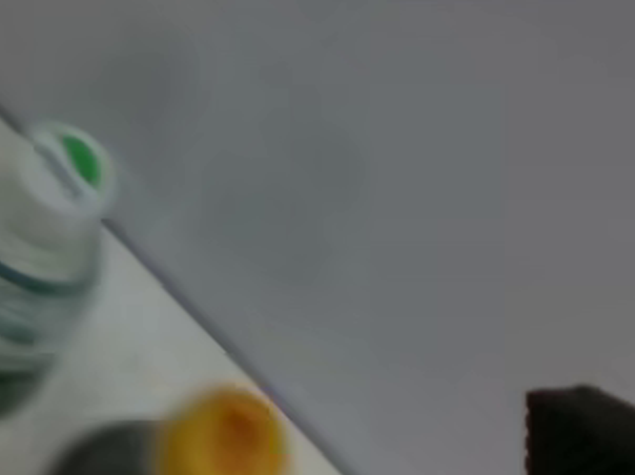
1. Judging from the image, how far is the spot at (539, 154) from the spot at (177, 326)? I need it in mm.
213
2. Judging from the image, how far is the spot at (165, 95) from the spot at (253, 120)? I need it in mm.
44
3. Judging from the image, how far is the spot at (68, 9) from the spot at (480, 97)? I need it in mm.
207
4. is the spot at (165, 95) closer than 290 mm to the camera
(yes/no)
No
5. Give the depth of the spot at (68, 9) relative to the camera. I need it in mm.
568
6. From this vantage point, how far off is the spot at (480, 97)? I need it in mm.
463
7. What's the distance to the spot at (253, 120) from the camera position? I need it in mm.
551
